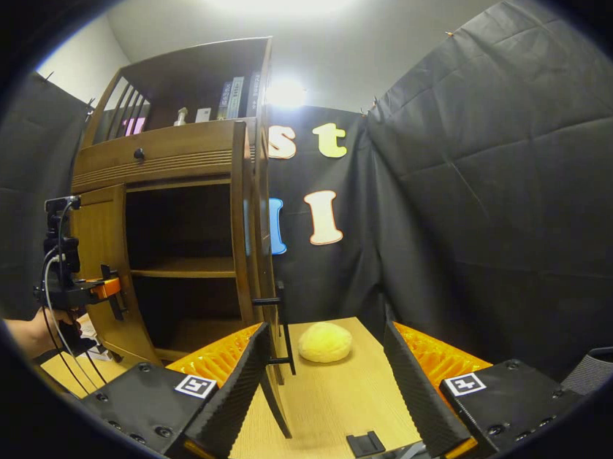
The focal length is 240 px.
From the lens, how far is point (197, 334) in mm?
651

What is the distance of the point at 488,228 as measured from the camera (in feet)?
1.587

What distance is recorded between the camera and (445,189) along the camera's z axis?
66.3cm

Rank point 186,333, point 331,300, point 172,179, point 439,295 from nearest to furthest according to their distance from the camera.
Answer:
point 172,179, point 186,333, point 439,295, point 331,300

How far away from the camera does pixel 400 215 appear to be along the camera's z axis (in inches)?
40.52

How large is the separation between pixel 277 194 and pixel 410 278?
82.9cm

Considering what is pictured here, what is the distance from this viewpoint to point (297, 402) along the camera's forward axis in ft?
1.446

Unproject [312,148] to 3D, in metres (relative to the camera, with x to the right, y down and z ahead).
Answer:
(0.028, -0.546, 1.318)

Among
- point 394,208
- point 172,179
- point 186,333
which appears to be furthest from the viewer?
point 394,208

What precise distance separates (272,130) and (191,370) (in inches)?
53.96

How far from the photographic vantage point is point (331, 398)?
1.454ft

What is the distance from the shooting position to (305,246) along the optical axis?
1.262 m

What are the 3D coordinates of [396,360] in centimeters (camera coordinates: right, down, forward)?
(4.9, 8.6, 10.7)

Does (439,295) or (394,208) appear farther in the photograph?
(394,208)

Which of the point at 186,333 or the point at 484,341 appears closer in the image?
the point at 484,341

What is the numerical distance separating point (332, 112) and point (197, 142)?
1.225m

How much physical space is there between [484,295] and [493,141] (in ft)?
1.585

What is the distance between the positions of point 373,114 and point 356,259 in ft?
3.344

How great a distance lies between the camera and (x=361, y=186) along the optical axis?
1327 millimetres

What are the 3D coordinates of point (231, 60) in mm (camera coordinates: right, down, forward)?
(-275, -654, 575)

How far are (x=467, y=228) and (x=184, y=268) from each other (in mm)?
776

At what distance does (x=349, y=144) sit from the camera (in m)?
1.367

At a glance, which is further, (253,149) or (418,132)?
(418,132)
